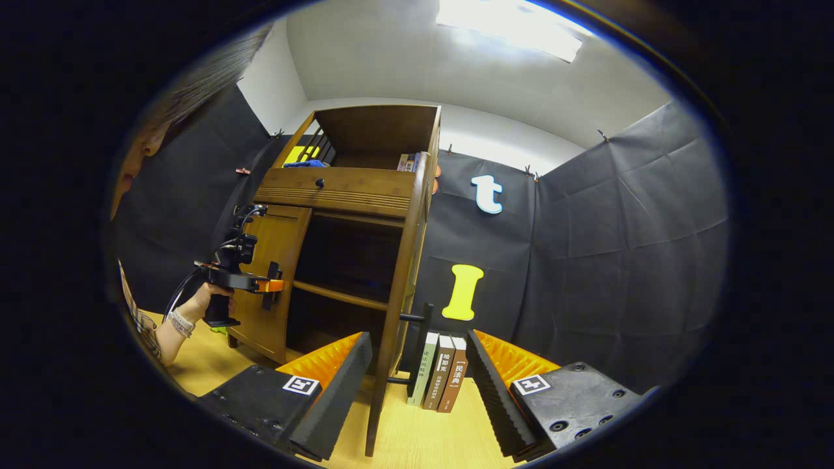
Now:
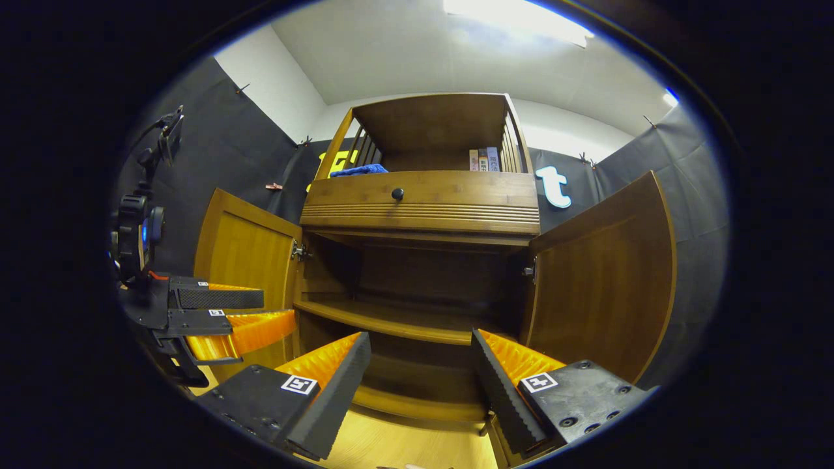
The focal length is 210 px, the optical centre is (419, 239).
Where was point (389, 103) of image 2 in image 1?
[345, 110]
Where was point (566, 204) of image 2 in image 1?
[496, 210]
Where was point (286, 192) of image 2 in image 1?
[251, 177]
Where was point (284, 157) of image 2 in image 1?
[256, 146]
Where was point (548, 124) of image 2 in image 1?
[505, 138]
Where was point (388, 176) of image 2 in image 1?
[322, 169]
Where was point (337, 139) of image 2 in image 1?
[296, 135]
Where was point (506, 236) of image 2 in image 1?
[388, 218]
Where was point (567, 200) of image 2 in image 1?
[498, 207]
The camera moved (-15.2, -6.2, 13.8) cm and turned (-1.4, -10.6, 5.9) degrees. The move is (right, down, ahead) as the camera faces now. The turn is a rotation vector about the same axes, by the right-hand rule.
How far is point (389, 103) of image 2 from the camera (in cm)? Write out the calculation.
Match in image 1: (345, 110)
Lens distortion: too large to triangulate
Estimated depth ≈ 64.9 cm
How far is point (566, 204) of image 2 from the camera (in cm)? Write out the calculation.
Match in image 1: (496, 210)
Lens distortion: too large to triangulate
Estimated depth ≈ 87.9 cm
